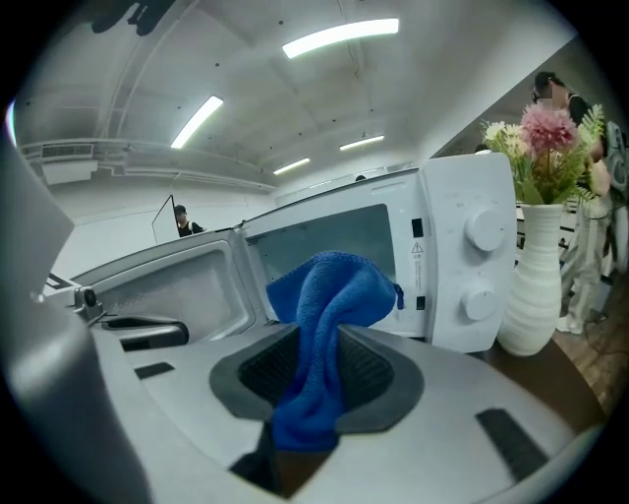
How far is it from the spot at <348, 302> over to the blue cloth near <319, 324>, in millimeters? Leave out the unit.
27
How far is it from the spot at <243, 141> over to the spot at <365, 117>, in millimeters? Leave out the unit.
3486
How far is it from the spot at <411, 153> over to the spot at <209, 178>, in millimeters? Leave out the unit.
6015
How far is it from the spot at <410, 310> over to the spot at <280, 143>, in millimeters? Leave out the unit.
5237
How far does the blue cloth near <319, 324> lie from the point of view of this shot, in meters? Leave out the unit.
0.105
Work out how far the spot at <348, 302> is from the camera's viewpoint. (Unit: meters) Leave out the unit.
0.109
